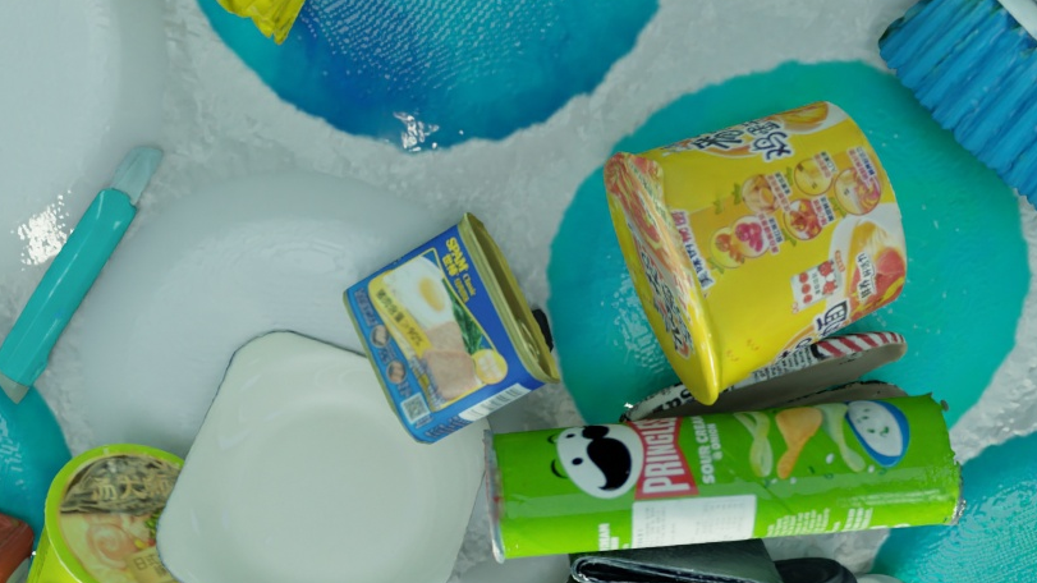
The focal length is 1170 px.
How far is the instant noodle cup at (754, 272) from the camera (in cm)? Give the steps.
Edges: (636, 292), (894, 194)
Physical size across the view ~ 14.0 cm
Size in pixels = sqrt((894 - 636)**2 + (292 - 194)**2) = 276 px
Depth = focal length * physical size / size in pixels = 1170 * 14.0 / 276 = 59.3 cm
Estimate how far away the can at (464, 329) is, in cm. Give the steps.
Edges: (409, 251), (492, 414)
Physical size across the view ~ 10.0 cm
Size in pixels = sqrt((492 - 409)**2 + (414 - 251)**2) = 183 px
Depth = focal length * physical size / size in pixels = 1170 * 10.0 / 183 = 63.9 cm
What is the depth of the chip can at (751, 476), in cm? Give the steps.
Edges: (490, 494), (955, 458)
Physical size across the view ~ 24.5 cm
Size in pixels = sqrt((955 - 490)**2 + (494 - 458)**2) = 466 px
Depth = focal length * physical size / size in pixels = 1170 * 24.5 / 466 = 61.5 cm
